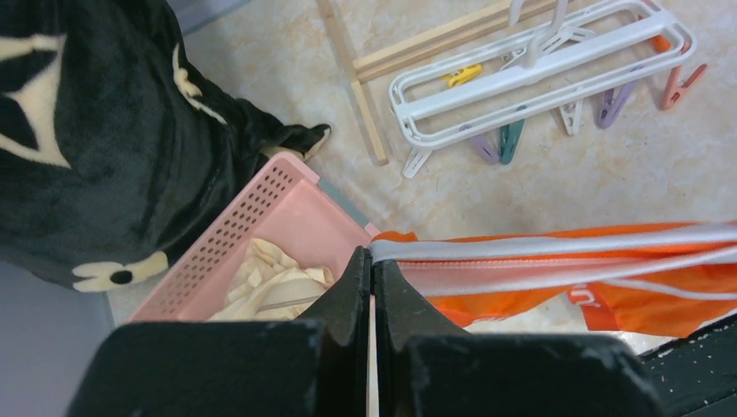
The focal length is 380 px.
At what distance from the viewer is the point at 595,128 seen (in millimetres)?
485

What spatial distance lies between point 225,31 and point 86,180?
1.218 feet

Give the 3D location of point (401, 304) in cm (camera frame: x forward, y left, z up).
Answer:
(8.9, -0.6, -2.3)

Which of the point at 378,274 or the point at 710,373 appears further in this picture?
the point at 710,373

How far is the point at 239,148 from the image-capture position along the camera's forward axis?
44.9cm

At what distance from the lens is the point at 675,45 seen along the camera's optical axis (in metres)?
0.440

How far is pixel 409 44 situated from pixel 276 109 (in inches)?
8.53

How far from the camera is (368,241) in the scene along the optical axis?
499 mm

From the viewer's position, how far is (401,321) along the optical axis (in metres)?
0.078

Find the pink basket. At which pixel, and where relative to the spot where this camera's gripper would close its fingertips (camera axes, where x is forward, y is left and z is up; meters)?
(261, 208), offset (0.355, 0.152, 0.019)

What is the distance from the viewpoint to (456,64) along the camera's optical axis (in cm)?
50.8

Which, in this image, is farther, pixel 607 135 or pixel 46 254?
pixel 607 135

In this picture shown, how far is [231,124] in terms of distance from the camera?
42.9cm

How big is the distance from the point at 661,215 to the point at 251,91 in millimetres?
586

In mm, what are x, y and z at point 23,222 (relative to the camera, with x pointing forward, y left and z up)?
(346, 328, -13)

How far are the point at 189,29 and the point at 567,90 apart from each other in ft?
1.939

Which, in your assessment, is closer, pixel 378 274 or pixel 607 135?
pixel 378 274

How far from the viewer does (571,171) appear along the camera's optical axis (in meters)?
0.479
